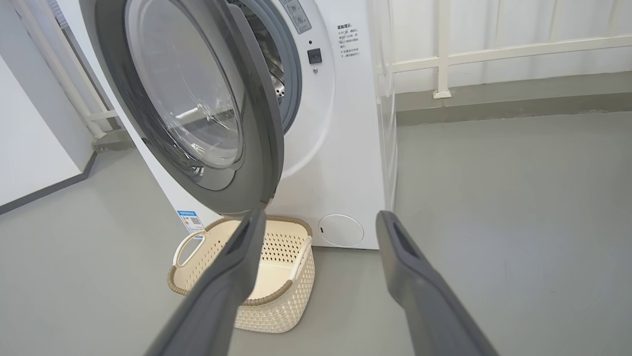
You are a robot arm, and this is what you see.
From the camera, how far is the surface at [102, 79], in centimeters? Around 56.2 cm.
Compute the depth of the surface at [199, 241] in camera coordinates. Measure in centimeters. Around 63.7 cm.
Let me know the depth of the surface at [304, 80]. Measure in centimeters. Around 46.9 cm.
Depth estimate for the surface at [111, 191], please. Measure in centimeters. Around 124.8 cm.
